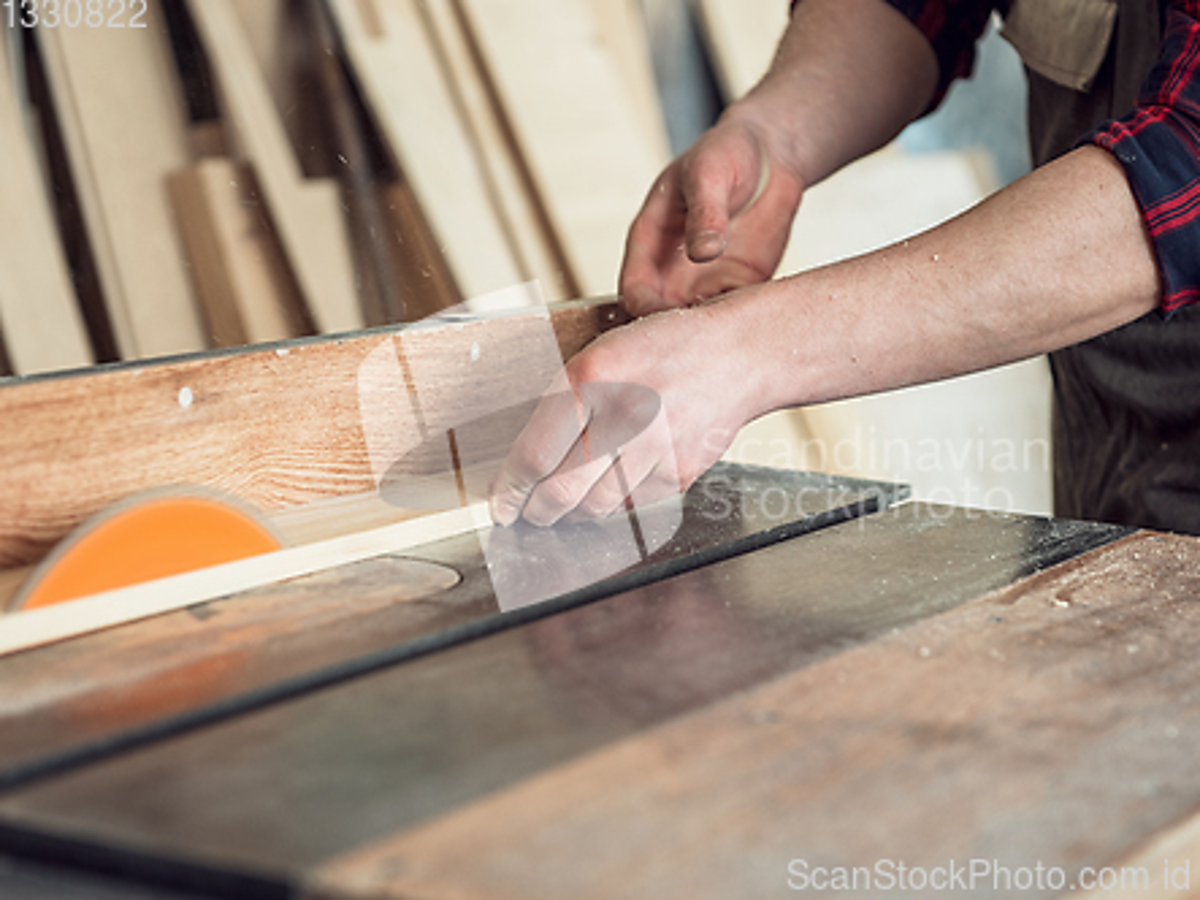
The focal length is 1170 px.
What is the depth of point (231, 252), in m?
2.434
